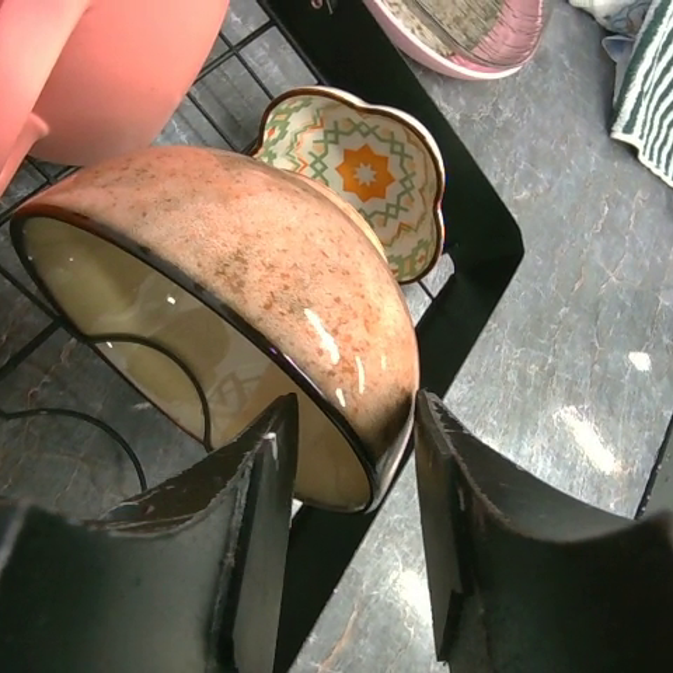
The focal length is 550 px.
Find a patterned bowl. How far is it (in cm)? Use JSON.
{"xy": [370, 153], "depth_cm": 25.2}
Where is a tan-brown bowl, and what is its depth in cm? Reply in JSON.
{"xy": [230, 288], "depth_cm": 11.0}
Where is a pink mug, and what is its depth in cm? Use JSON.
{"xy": [75, 83], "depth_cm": 15.4}
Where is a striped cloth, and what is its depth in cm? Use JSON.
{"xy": [666, 115], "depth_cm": 52.1}
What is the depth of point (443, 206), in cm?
29.0
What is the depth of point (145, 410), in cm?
22.9
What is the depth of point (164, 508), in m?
0.076
